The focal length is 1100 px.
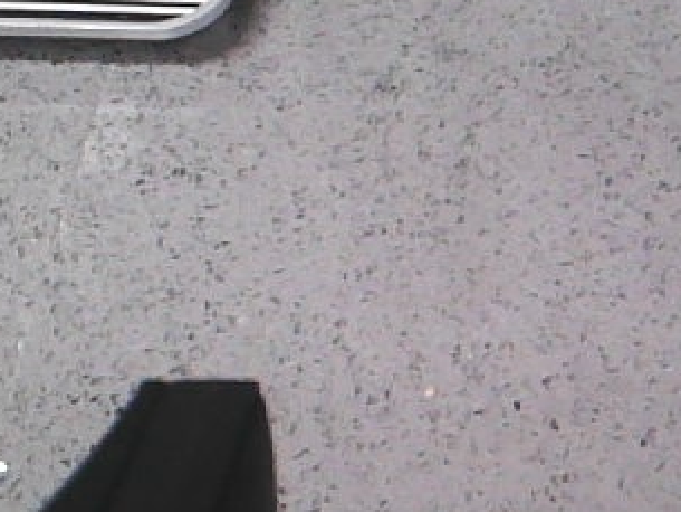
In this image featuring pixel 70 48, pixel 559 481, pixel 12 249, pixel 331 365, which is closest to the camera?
pixel 559 481

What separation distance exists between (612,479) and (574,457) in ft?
0.034

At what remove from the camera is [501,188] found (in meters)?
0.303

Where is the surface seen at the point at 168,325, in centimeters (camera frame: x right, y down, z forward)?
(-4.4, 1.7, 29.6)

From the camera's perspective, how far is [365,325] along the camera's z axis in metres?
0.289

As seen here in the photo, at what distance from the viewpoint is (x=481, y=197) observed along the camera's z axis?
0.993 feet

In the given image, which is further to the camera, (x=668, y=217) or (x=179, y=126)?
(x=179, y=126)

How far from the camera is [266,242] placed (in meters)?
0.304

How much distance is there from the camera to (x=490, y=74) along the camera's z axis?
0.322 meters

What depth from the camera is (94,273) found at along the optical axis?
0.306 metres

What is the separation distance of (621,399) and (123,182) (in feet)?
0.491

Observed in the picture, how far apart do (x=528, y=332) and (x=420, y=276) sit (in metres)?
0.032

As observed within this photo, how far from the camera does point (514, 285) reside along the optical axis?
11.39 inches

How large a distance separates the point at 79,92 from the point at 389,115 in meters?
0.093

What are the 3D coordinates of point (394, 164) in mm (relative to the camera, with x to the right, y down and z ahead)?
(15, -26, 311)

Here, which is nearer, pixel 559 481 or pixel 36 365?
pixel 559 481

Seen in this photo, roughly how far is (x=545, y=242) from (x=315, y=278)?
0.062 m

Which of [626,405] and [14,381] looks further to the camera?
[14,381]

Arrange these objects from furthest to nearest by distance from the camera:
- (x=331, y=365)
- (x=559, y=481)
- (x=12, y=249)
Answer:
(x=12, y=249) > (x=331, y=365) > (x=559, y=481)

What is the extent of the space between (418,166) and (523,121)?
1.33 inches

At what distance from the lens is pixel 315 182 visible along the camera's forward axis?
1.021ft

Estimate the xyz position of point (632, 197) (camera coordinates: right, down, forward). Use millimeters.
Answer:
(81, -16, 297)

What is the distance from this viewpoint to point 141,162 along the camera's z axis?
1.055 ft
